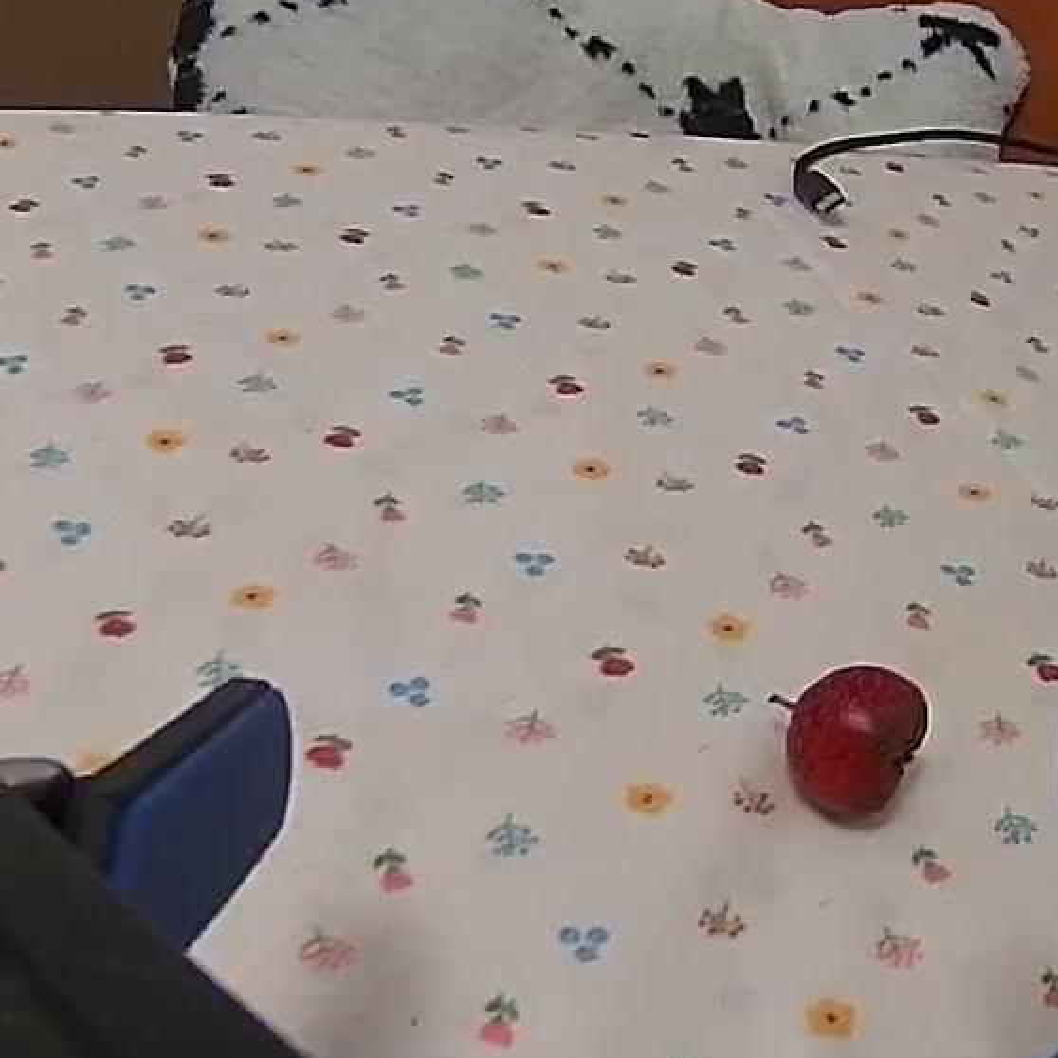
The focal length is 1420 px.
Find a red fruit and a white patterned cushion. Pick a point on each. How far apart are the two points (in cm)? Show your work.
Red fruit: at (856, 742), depth ≈ 22.3 cm
White patterned cushion: at (586, 40), depth ≈ 75.2 cm
Offset in the image plane ≈ 25.2 cm
Depth offset = 75.2 - 22.3 = 52.9 cm
Distance = sqrt(offset in the image plane^2 + depth offset^2) = sqrt(25.2^2 + 52.9^2) = 58.6 cm
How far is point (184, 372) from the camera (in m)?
0.295
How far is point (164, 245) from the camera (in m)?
0.338
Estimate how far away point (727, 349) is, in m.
0.351
